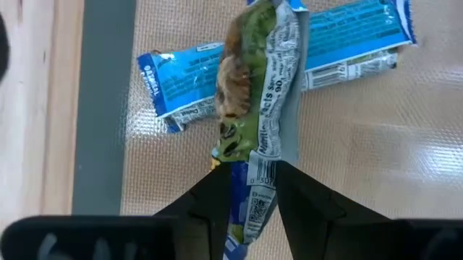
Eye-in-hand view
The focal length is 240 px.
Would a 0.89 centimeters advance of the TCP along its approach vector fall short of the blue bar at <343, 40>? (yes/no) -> yes
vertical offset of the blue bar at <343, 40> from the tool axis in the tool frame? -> up: 5.9 centimeters
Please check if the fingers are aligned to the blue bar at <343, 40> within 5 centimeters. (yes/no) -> no
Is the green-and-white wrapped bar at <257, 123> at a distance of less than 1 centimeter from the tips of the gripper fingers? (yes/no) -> no
